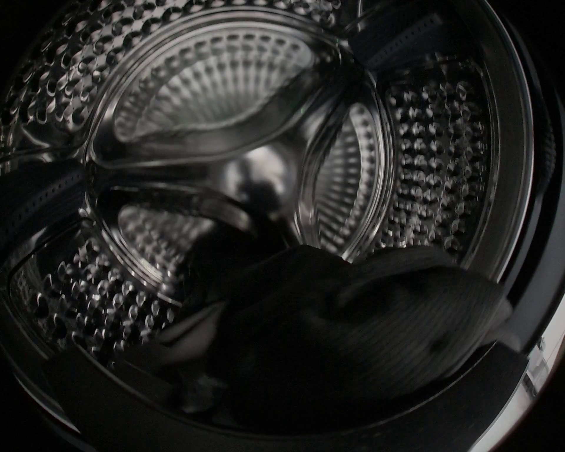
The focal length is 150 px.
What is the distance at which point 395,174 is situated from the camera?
242 millimetres

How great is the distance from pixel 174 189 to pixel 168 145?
0.05 meters

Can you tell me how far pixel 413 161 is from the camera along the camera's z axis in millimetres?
200

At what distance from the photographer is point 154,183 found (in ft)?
0.45

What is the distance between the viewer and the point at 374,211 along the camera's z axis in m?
0.28

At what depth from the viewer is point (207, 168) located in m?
0.14

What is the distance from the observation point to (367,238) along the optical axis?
11.58 inches

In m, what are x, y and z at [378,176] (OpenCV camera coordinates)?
(0.193, -0.098, 0.266)

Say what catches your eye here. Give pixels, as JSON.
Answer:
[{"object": "drum", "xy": [235, 105]}]

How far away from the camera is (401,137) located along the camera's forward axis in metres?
0.20

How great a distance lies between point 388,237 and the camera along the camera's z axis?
0.26 meters

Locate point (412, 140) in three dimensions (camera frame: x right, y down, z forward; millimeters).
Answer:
(221, -143, 187)
